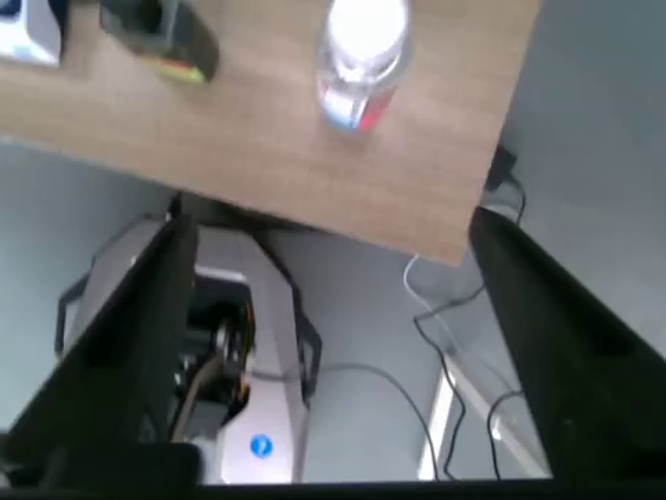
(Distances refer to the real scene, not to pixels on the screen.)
**Determine the distance from the point at column 296, row 96 to the point at column 641, row 118.**
114.8 centimeters

**How far away does the point at column 423, row 274 sit from the point where this was shot?**
119.0 centimeters

**I'm wondering how far the point at column 423, row 274 is from the point at column 418, row 468.**
51.2 centimeters

